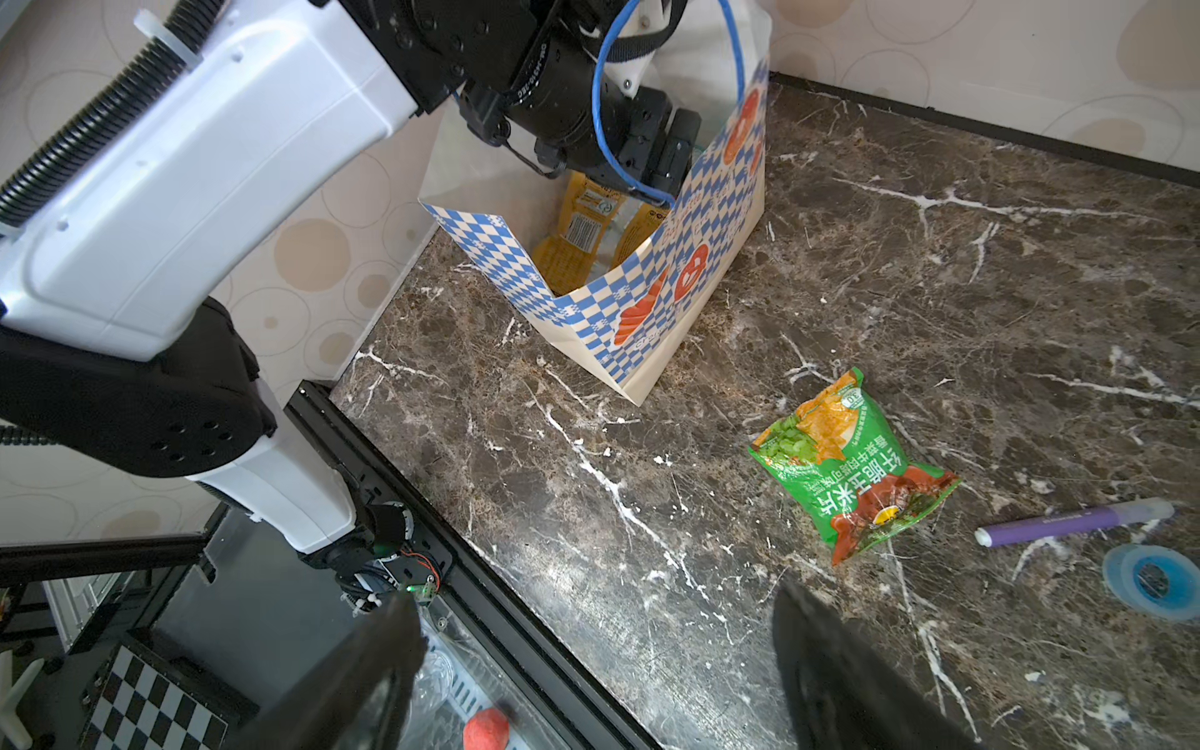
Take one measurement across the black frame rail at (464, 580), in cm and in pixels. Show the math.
Actual size ≈ 6.7 cm
Edges: (444, 600), (485, 562)
Apparent size = √((485 − 444)² + (600 − 562)²) = 56 px
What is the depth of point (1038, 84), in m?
0.441
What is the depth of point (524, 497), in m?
0.526
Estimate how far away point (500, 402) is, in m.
0.574
